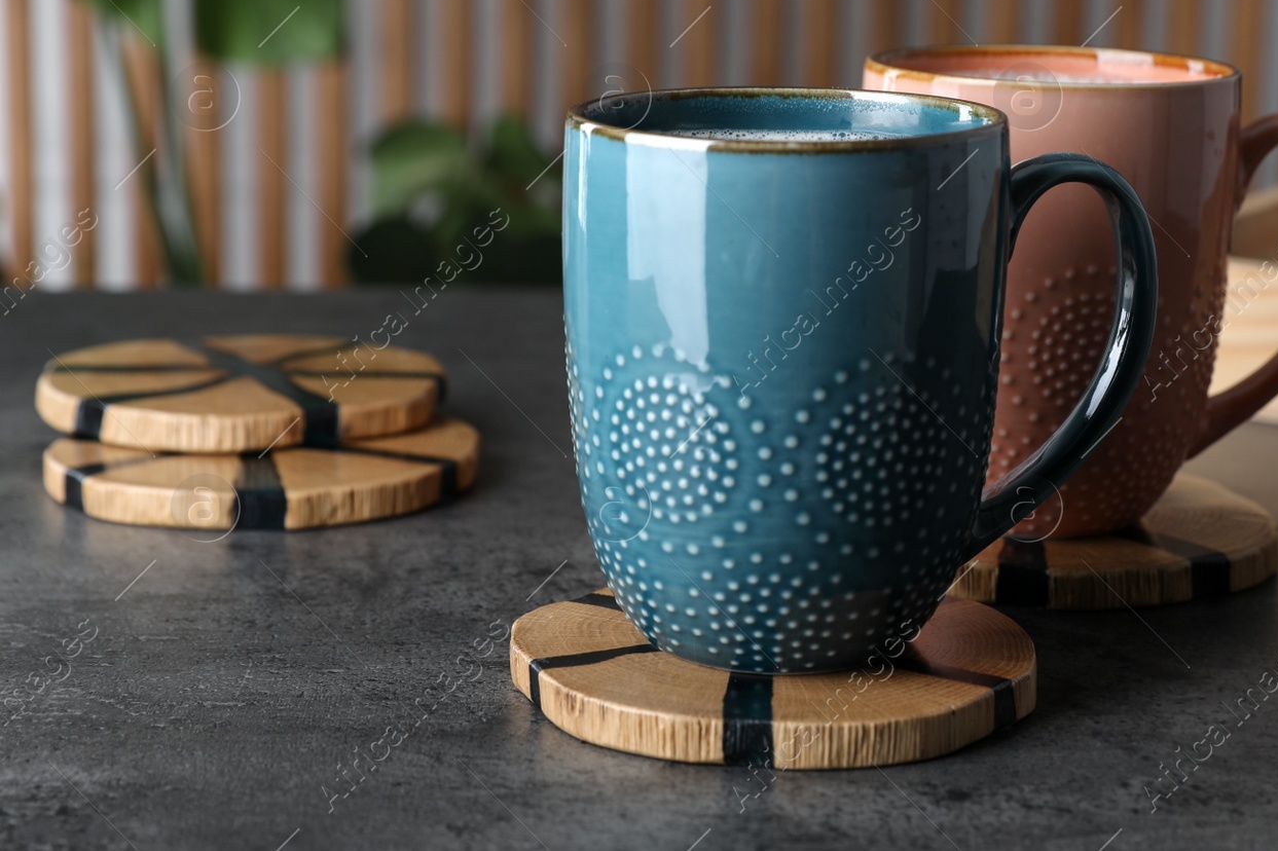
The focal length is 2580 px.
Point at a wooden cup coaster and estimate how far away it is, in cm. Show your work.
Position in the image: (780, 707)
Edge pixels: (518, 687), (1032, 697)
Size in pixels = √((1032 - 518)² + (697 - 687)²) = 514 px
Physical size ≈ 10.3 cm
Distance from the camera = focal length · physical size / size in pixels = 2580 · 10.3 / 514 = 51.7 cm
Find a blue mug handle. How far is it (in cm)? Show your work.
Position in the image: (1115, 355)
Edge pixels: (976, 552), (1115, 171)
Size in pixels = √((1115 - 976)² + (552 - 171)²) = 406 px
Physical size ≈ 8.5 cm
Distance from the camera = focal length · physical size / size in pixels = 2580 · 8.5 / 406 = 54.0 cm
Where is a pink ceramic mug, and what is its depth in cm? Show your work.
Position in the image: (1193, 248)
Edge pixels: (1109, 50), (1154, 500)
Size in pixels = √((1154 - 1109)² + (500 - 50)²) = 452 px
Physical size ≈ 10.4 cm
Distance from the camera = focal length · physical size / size in pixels = 2580 · 10.4 / 452 = 59.4 cm
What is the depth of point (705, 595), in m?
0.515
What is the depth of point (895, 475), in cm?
51.0
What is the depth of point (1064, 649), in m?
0.568
